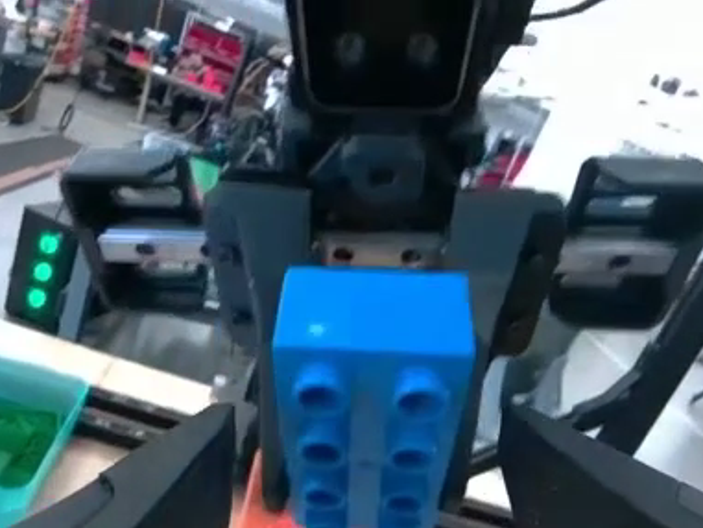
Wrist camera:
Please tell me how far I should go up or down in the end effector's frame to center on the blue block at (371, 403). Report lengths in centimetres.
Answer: Up: 0.8 cm
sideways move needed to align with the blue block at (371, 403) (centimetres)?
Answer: Left: 0.2 cm
